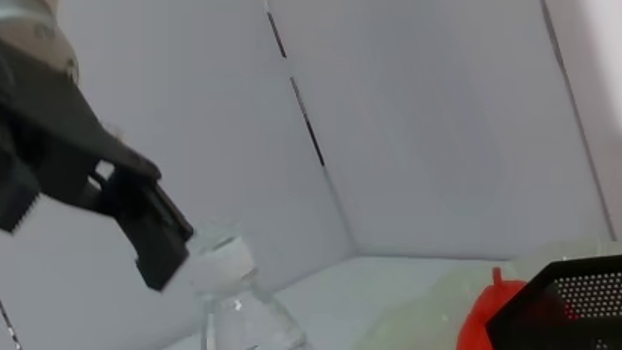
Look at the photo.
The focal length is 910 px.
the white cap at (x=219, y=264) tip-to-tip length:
1.3 inches.
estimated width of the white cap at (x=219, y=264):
0.9 inches.
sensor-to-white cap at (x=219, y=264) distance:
17.3 inches.
